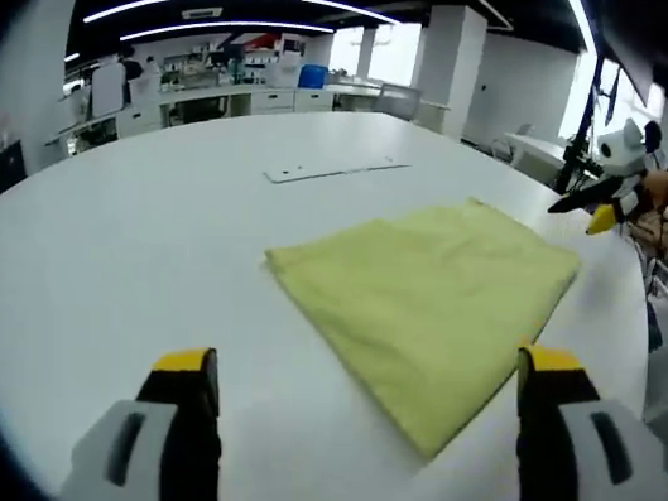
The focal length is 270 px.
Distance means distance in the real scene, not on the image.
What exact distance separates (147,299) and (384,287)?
0.220 metres

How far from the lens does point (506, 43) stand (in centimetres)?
306.6

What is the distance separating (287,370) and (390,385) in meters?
0.071

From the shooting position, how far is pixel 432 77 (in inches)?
142.53

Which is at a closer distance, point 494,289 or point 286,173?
point 494,289

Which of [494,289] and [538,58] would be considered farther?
[538,58]

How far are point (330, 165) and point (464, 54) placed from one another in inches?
178.58

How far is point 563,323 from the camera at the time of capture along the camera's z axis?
0.666 feet

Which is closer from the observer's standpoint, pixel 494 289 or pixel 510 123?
pixel 494 289

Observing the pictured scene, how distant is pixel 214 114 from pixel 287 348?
128.13 inches

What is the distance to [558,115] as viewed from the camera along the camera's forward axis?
2881 mm

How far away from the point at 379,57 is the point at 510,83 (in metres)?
3.162

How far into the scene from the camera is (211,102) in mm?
2532

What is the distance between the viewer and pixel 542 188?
586mm

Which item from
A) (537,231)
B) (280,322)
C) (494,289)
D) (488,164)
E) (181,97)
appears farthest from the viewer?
(181,97)

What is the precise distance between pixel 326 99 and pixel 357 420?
8.549ft

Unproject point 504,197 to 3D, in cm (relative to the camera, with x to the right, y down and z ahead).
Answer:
(35.1, -10.9, 46.6)

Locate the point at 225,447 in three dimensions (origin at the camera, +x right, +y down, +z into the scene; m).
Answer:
(-0.069, 0.118, 0.119)

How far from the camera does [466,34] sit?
2893mm

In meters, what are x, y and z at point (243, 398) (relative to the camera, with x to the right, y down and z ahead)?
(-0.062, 0.096, 0.148)

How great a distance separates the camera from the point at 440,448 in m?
0.124

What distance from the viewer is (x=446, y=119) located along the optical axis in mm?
3743

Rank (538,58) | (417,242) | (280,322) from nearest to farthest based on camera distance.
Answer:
(280,322), (417,242), (538,58)
